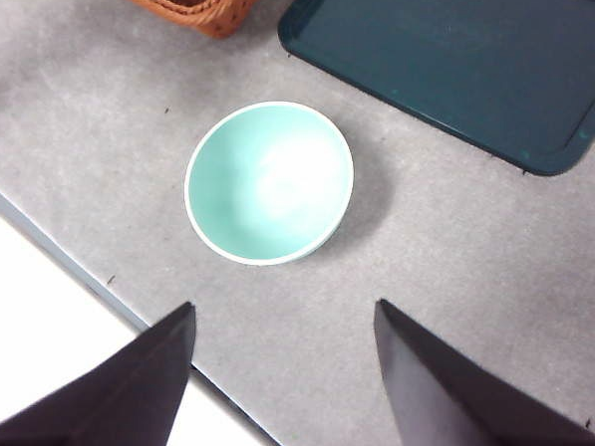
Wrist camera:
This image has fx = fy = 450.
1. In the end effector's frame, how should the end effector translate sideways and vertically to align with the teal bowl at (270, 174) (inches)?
Aligning the claw with the teal bowl at (270, 174) in gripper coordinates takes 0.5 in left and 1.4 in down.
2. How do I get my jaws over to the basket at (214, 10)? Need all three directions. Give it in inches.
The displacement from the fingertips to the basket in the end-effector frame is 2.2 in left, 3.5 in up and 11.4 in forward.
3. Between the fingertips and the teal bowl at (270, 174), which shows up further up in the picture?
The teal bowl at (270, 174) is further up in the picture.
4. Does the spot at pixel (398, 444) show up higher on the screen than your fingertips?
No.
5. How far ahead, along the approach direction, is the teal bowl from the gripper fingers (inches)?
The teal bowl lies ahead of the gripper tips, along the gripper axis, by 9.9 in.
